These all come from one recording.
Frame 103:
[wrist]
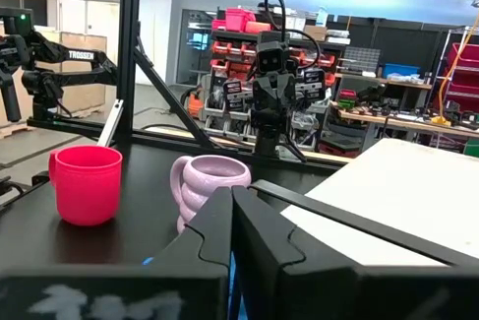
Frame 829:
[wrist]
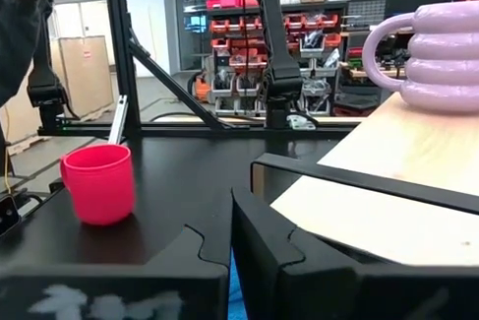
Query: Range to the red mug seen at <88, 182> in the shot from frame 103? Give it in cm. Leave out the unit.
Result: 40.1
